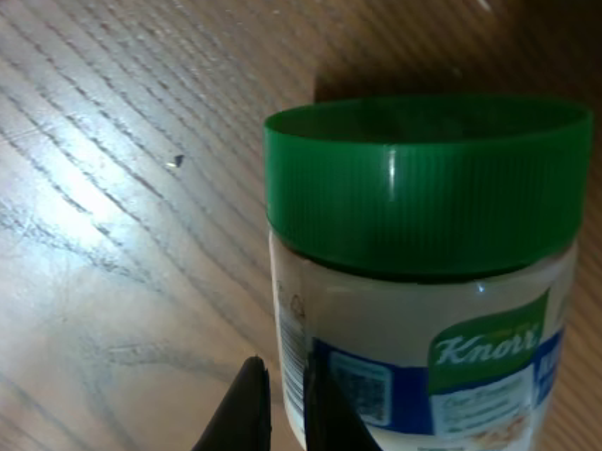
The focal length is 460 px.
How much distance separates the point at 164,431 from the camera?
0.173 metres

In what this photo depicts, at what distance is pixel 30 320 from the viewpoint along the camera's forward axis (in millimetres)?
154

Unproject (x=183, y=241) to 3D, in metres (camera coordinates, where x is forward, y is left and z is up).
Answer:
(0.145, 0.038, -0.005)

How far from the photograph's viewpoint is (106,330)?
0.511ft

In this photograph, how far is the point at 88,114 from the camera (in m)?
0.129

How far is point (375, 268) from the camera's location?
0.084 metres

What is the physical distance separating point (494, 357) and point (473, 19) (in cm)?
8.9

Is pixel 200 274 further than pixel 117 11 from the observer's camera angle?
Yes

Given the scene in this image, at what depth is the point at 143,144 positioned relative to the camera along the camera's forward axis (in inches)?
5.25

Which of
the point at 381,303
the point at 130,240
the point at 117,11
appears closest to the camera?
the point at 381,303

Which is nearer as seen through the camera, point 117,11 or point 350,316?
point 350,316

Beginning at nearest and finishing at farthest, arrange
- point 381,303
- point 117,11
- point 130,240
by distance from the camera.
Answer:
point 381,303
point 117,11
point 130,240

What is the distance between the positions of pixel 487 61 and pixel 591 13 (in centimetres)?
2.9

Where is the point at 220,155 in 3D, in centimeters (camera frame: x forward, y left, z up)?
(13.5, 2.4, 2.1)

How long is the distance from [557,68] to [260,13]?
0.275ft

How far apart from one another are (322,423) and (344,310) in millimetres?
26

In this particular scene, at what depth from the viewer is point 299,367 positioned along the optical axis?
0.101 m

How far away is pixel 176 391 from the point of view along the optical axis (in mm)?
166

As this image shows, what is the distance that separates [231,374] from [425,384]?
9.4 centimetres

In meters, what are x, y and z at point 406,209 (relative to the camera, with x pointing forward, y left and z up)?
(0.080, -0.018, 0.003)

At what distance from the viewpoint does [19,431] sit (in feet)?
0.562

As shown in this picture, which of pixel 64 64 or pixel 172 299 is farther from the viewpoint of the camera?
pixel 172 299
